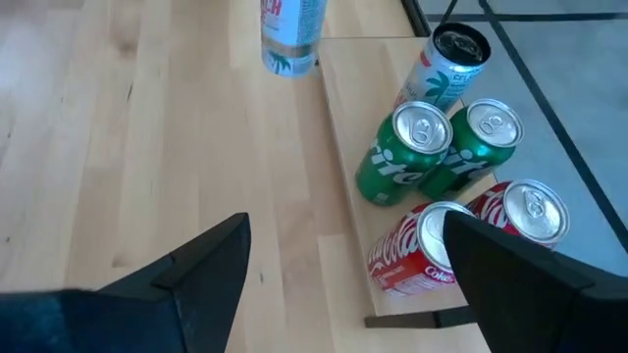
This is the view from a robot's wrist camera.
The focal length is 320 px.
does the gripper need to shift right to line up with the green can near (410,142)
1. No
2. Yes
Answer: 2.
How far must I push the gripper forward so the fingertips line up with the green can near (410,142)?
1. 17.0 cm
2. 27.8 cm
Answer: 1.
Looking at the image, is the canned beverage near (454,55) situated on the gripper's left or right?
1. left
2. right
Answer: 2.
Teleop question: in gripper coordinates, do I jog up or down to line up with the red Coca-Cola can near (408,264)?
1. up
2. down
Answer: 2.
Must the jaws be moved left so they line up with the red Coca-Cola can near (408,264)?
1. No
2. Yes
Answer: 1.
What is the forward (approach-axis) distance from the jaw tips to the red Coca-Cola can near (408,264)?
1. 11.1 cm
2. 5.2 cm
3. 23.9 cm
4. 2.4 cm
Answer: 1.
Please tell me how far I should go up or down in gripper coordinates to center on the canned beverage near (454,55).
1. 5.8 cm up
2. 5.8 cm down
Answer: 1.
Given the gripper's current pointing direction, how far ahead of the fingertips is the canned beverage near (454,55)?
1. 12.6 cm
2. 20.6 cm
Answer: 2.
